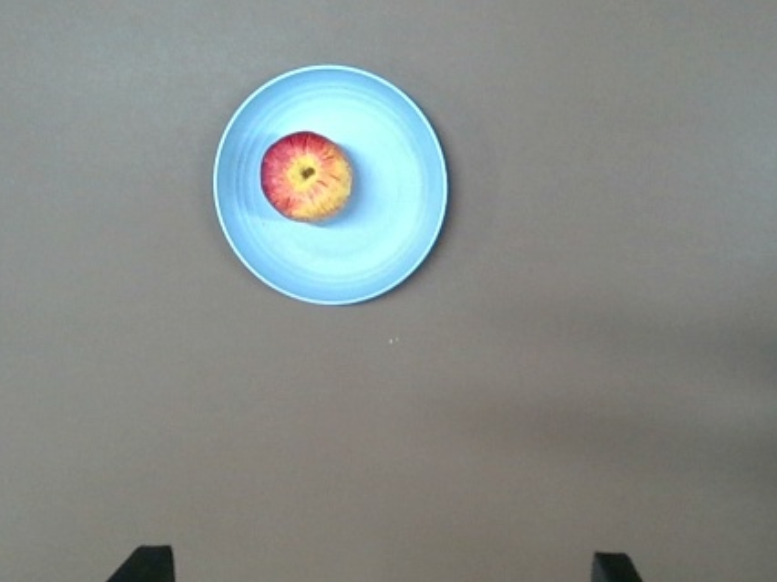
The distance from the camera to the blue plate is 24.7 inches.
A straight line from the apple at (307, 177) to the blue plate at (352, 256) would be 3.6 inches long.
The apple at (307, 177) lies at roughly 22.1 inches from the camera.
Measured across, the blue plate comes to 7.9 inches.
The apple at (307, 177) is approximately 2.8 inches in width.
